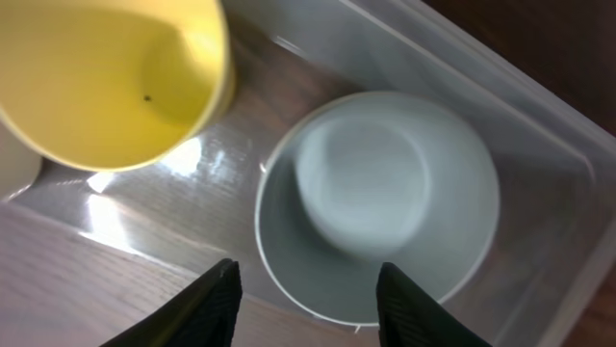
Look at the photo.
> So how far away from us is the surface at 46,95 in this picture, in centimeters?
10.6 centimeters
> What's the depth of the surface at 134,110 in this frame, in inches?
6.5 inches
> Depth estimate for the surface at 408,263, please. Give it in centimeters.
20.3 centimeters
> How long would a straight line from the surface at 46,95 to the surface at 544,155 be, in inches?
11.3 inches
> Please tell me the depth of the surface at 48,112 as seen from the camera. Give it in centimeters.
10.5 centimeters
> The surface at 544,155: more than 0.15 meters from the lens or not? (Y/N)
Y
